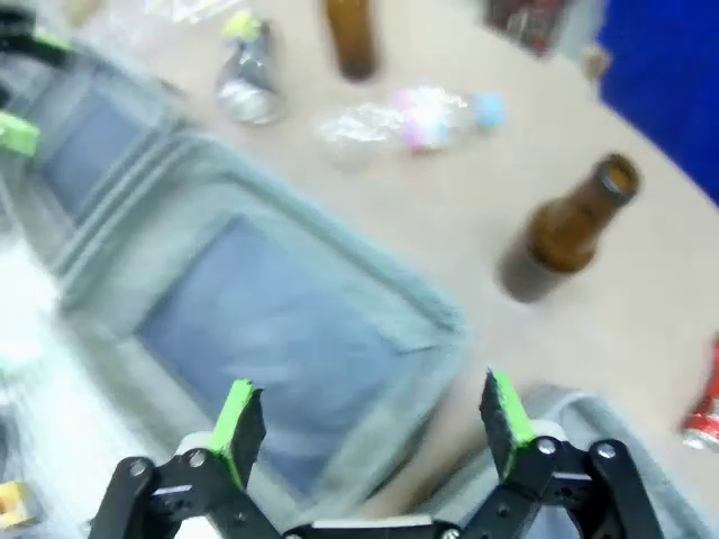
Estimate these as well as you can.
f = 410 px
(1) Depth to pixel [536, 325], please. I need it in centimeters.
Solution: 34.6 cm
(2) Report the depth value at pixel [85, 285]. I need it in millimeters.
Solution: 317 mm
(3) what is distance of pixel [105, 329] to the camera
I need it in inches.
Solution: 13.4 in
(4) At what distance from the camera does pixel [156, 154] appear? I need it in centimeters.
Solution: 34.3 cm
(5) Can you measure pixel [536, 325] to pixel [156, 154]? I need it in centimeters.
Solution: 38.9 cm
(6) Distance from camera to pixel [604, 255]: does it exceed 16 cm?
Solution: yes
